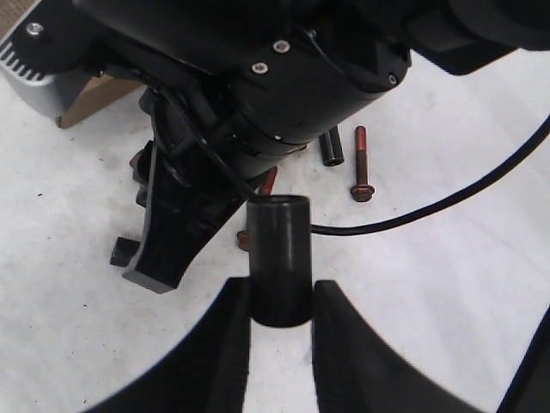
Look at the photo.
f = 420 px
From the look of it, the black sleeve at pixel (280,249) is 114 mm from the camera.
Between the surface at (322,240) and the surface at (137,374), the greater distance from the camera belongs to the surface at (322,240).
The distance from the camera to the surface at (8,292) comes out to 244 mm.
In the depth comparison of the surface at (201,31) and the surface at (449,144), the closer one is the surface at (201,31).
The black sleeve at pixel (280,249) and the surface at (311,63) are 61 mm apart.
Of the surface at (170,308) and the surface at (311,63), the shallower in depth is the surface at (311,63).
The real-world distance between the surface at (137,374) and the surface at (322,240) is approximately 161 mm.
